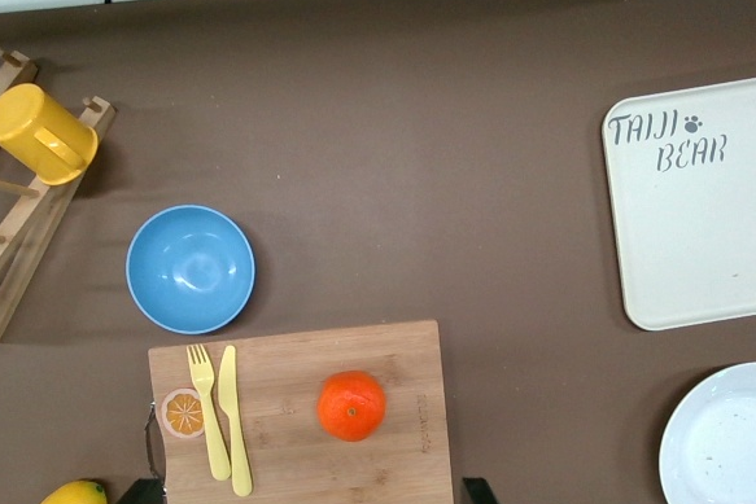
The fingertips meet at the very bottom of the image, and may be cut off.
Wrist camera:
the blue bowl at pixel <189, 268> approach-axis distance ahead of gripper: 40.8 centimeters.
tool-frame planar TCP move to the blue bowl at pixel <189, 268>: Left 16.5 centimeters, up 6.1 centimeters.
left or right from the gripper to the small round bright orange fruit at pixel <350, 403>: Right.
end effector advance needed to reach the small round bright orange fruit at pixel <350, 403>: 34.5 centimeters.
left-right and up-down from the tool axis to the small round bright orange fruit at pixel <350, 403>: Right 1.5 centimeters, down 7.4 centimeters.
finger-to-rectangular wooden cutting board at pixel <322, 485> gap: 44.3 centimeters.
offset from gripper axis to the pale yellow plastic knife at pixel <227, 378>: Left 12.4 centimeters, down 6.3 centimeters.
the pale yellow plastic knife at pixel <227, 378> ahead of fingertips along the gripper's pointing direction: 40.1 centimeters.
